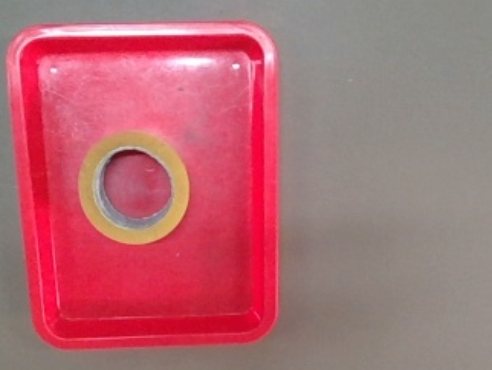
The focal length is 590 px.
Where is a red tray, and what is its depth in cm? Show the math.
Position in the image: (145, 121)
Edges: (140, 24), (151, 344)
Size in the image = √((151 - 140)² + (344 - 24)²) = 320 px
Real size ≈ 33.0 cm
Depth = focal length × real size / size in the image = 590 × 33.0 / 320 = 60.8 cm
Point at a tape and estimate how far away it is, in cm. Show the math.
Position in the image: (132, 231)
Edges: (133, 132), (133, 243)
Size in the image = 243 - 132 = 111 px
Real size ≈ 11.1 cm
Depth = focal length × real size / size in the image = 590 × 11.1 / 111 = 59.0 cm
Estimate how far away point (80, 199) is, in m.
0.63
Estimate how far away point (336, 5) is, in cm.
59.8
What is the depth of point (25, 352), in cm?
67.4
